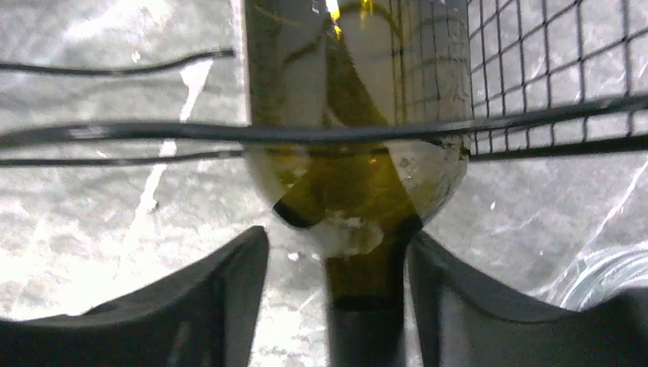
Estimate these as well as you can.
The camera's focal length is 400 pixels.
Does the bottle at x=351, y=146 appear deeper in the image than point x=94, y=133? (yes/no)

No.

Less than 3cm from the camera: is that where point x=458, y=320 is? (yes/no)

No.

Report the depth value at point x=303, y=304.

18.5cm.

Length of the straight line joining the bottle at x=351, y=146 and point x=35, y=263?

15.7cm.

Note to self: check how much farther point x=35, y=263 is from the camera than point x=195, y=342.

9.6cm.

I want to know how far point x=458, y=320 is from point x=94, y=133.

17.0cm.

